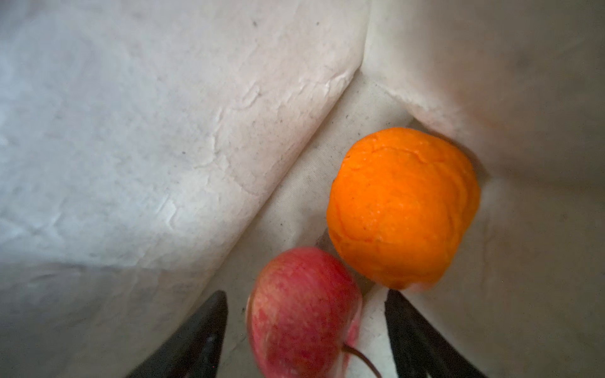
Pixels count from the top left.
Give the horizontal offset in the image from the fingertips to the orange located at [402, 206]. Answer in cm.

3.8 cm right

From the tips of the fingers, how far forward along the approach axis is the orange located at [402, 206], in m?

0.007 m

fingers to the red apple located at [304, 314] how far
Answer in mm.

10 mm

